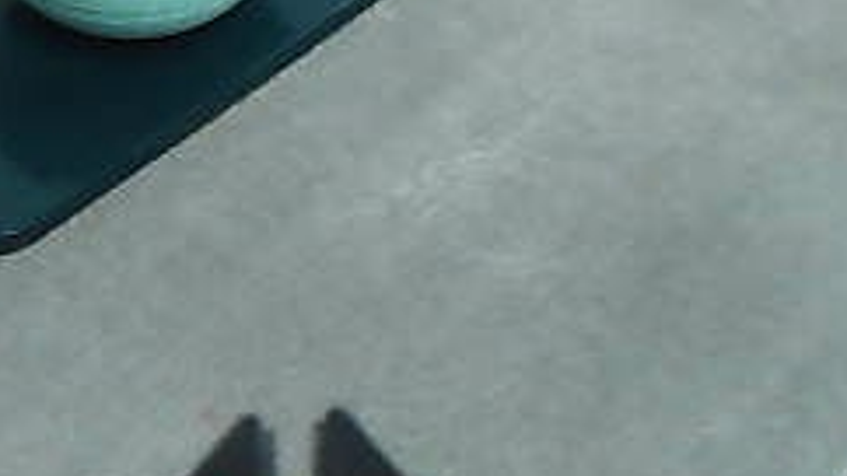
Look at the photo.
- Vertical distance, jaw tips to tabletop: 287 mm
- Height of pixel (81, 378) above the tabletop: 0 mm
